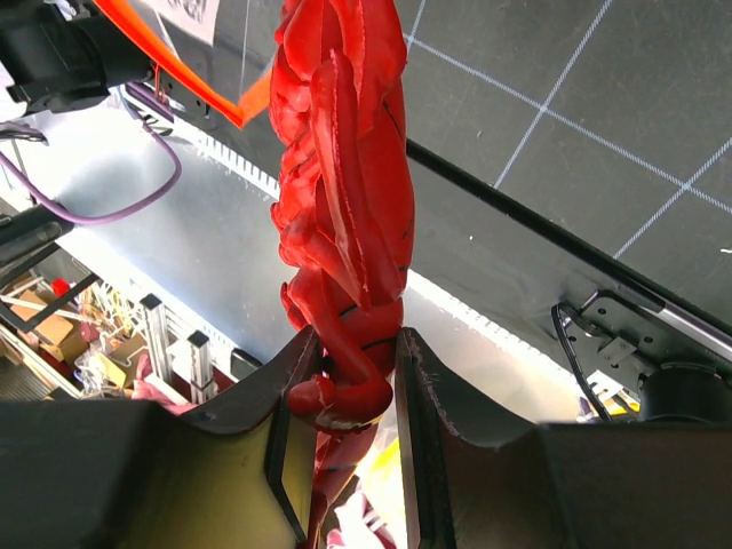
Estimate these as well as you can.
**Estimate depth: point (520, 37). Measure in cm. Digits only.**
29.0

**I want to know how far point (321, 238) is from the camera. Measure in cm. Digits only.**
12.3

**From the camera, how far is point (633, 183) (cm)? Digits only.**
30.3

